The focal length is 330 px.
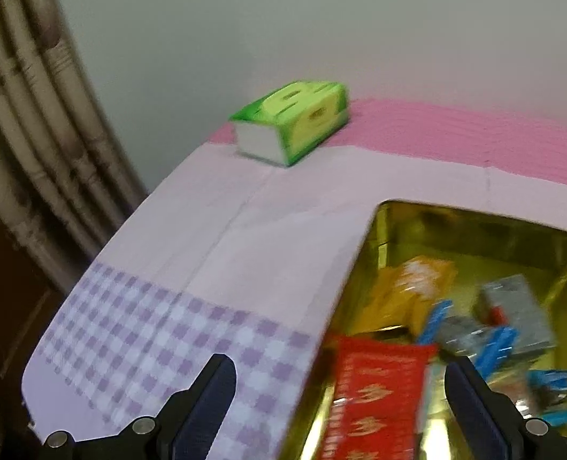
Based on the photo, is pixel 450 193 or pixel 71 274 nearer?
pixel 450 193

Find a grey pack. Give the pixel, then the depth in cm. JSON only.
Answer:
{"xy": [517, 315], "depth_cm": 16.4}

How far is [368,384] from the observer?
16.2cm

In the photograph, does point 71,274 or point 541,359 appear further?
point 71,274

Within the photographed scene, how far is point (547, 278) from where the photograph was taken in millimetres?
199

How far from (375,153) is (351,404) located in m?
0.29

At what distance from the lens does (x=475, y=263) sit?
0.755ft

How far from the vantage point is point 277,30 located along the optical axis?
46.5 cm

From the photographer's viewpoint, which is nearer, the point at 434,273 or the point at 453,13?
the point at 434,273

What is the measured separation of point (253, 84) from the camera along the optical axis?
56.3cm

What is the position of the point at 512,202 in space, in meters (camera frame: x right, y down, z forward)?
(0.221, -0.033, 0.266)

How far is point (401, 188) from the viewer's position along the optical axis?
317 mm

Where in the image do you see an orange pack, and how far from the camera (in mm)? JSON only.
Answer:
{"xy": [410, 288], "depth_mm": 192}

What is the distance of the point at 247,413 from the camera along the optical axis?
192 millimetres

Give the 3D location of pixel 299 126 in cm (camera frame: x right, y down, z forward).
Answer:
(1.6, -12.2, 37.6)

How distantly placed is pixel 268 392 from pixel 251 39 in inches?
20.81

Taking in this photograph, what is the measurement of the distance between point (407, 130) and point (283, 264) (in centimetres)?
25.3

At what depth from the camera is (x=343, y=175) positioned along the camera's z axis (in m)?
0.35

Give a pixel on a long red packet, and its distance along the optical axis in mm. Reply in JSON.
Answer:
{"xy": [373, 430], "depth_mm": 142}

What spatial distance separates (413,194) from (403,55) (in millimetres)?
243
